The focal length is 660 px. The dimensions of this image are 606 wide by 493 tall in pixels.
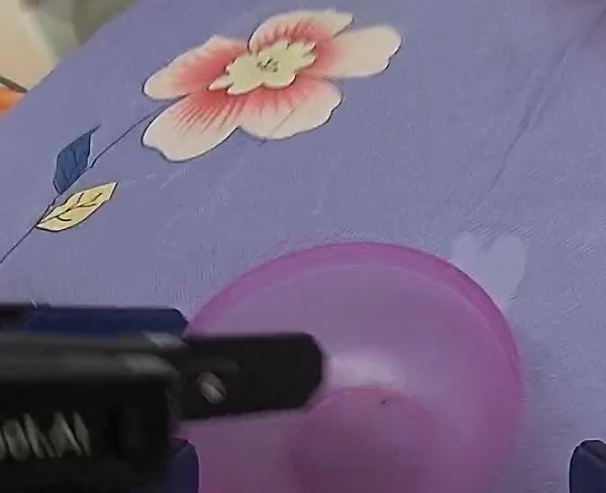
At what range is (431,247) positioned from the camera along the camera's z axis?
26.3cm

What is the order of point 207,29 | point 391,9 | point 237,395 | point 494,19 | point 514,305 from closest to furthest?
point 237,395, point 514,305, point 494,19, point 391,9, point 207,29

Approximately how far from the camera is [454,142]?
0.307 m

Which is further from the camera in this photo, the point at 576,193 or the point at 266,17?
the point at 266,17

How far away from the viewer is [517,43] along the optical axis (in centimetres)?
35.9

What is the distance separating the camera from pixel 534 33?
14.28 inches

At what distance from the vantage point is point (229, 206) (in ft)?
1.040

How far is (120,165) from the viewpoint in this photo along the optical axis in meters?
0.369

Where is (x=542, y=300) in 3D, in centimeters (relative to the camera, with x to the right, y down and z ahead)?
(8.7, 1.9, 23.0)

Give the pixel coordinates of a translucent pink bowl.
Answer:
[378,378]

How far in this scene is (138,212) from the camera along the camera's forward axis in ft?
1.098

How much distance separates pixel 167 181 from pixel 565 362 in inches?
8.75

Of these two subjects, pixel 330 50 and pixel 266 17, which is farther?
pixel 266 17

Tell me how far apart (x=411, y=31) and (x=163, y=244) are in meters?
0.204

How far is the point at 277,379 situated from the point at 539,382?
0.392 ft

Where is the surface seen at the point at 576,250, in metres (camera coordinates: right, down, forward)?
(0.105, 0.001, 0.242)

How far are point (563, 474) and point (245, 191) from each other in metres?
0.199

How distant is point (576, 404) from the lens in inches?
7.78
